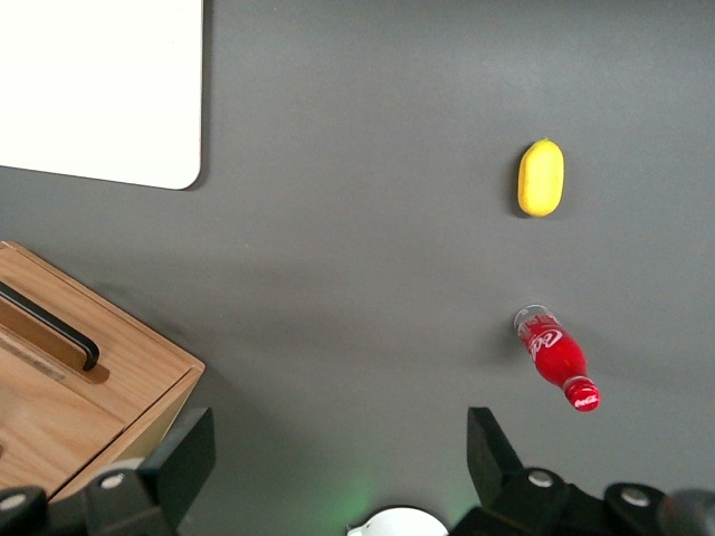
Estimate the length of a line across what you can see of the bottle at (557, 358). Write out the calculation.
Actual span ≈ 5.1 cm
Endpoints: (541, 373), (577, 343)
Apparent span = √((577 − 541)² + (373 − 343)²) = 47 px
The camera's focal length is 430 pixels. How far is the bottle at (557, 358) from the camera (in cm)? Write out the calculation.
Depth = focal length × actual span / apparent span = 430 × 5.1 / 47 = 46.7 cm
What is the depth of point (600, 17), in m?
0.475
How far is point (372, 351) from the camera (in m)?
0.604
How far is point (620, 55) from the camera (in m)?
0.483
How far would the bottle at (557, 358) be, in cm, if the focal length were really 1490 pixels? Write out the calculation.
Depth = focal length × actual span / apparent span = 1490 × 5.1 / 47 = 161.7 cm
